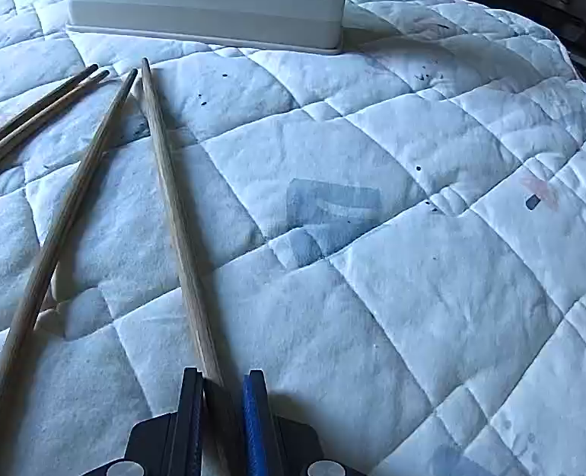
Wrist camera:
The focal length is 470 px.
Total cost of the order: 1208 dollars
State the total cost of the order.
1208 dollars
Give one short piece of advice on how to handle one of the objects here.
Grip the thin wooden stick gently near its middle so it stays balanced.
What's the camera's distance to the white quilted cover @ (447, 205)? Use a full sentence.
The estimated depth of the white quilted cover @ (447, 205) from the camera is 19.7 centimeters.
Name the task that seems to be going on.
Picking up thin wooden sticks
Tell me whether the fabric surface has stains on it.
Yes, the fabric has several dark spots and smudges.
